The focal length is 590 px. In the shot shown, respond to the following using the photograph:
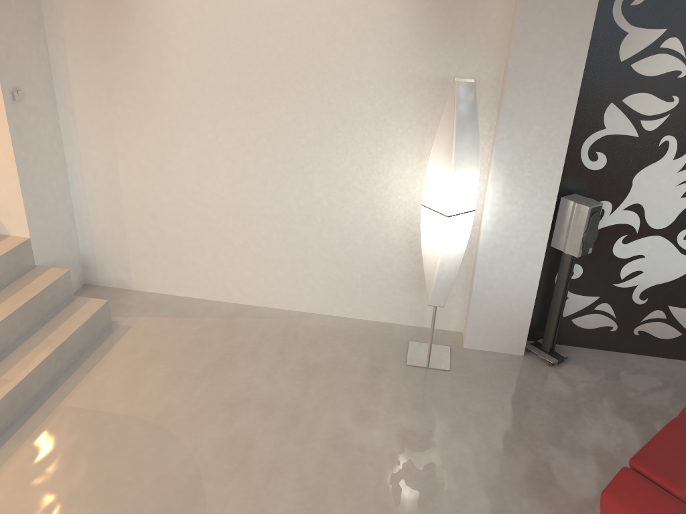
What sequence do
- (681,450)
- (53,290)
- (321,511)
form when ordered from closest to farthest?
(681,450)
(321,511)
(53,290)

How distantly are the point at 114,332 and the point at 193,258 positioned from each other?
75 centimetres

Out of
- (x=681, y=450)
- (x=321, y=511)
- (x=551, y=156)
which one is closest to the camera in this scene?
(x=681, y=450)

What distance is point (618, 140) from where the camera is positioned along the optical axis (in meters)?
3.52

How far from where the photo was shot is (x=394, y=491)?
289cm

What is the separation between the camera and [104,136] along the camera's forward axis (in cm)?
406

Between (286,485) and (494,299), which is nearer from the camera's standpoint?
(286,485)

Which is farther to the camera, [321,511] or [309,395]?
[309,395]

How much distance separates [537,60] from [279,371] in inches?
92.7

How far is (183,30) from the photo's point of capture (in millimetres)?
3678

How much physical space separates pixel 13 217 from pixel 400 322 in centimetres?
269

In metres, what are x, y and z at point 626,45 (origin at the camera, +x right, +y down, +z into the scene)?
(1.58, -1.18, 3.30)

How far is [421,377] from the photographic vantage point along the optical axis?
3722 mm

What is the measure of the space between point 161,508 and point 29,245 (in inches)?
82.9

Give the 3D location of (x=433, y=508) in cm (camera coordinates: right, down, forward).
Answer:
(43, 119, 281)

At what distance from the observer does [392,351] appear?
13.0ft

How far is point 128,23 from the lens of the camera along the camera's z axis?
3713 mm

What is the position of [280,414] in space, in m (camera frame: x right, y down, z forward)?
(-0.35, 0.89, 3.35)

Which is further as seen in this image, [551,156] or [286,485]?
[551,156]

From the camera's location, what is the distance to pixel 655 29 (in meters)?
3.25

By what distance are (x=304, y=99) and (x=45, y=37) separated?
68.2 inches

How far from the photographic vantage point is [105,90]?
154 inches

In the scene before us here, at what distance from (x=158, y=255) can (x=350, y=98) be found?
185 centimetres
